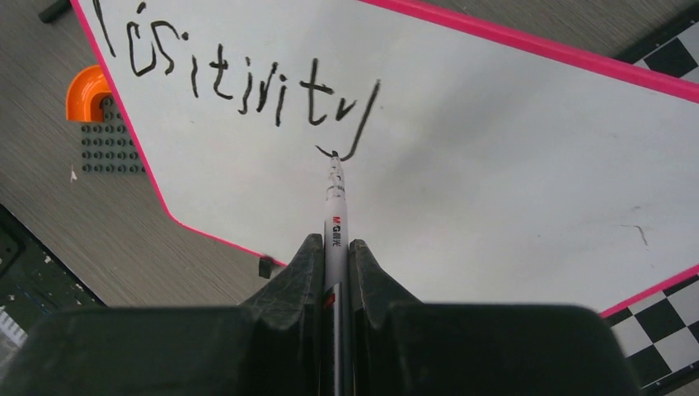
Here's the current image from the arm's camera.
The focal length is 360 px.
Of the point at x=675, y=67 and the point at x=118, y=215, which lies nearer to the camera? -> The point at x=675, y=67.
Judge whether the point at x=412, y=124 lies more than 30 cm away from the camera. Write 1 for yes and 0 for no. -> 0
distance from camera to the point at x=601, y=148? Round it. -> 18 cm.
